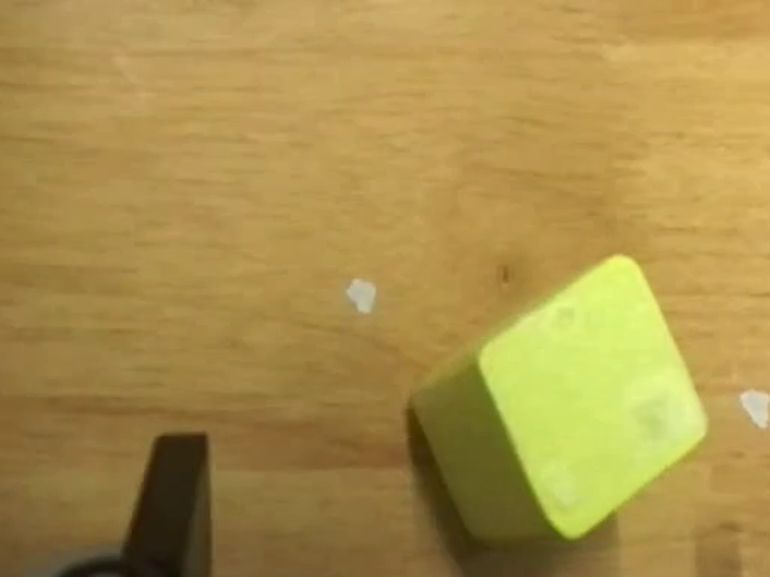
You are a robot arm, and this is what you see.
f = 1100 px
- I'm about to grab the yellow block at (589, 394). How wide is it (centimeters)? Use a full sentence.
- The yellow block at (589, 394) is approximately 4.0 centimeters in width.
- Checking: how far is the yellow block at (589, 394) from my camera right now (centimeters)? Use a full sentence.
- The estimated depth of the yellow block at (589, 394) from the camera is 14.6 centimeters.
